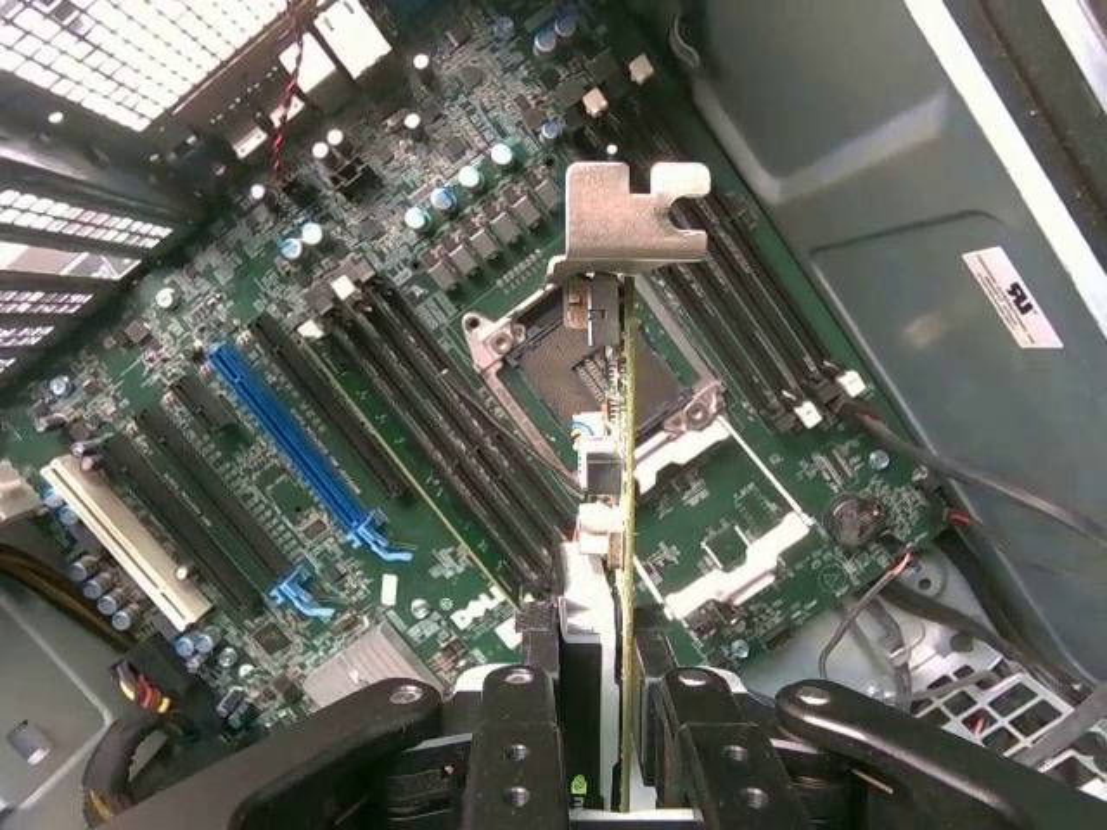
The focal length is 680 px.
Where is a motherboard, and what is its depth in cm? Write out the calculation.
Position in the image: (308, 462)
Edges: (111, 618), (770, 223)
Apparent size = √((770 - 111)² + (618 - 223)²) = 768 px
Physical size ≈ 31.9 cm
Distance from the camera = focal length × physical size / apparent size = 680 × 31.9 / 768 = 28.2 cm
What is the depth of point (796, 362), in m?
0.276
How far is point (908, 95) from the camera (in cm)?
15.9
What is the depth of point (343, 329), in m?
0.267
